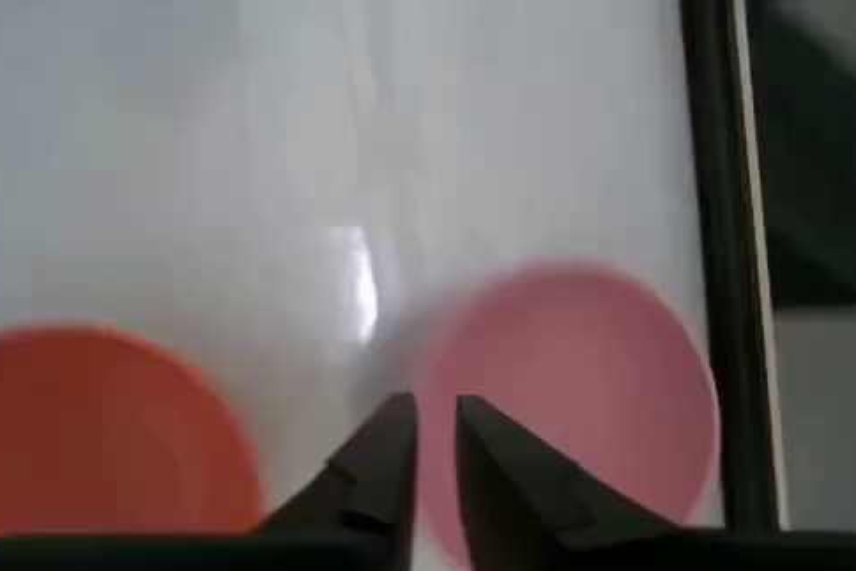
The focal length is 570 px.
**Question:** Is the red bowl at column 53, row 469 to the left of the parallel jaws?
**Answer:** Yes

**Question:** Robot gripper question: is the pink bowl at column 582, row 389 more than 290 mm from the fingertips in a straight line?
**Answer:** No

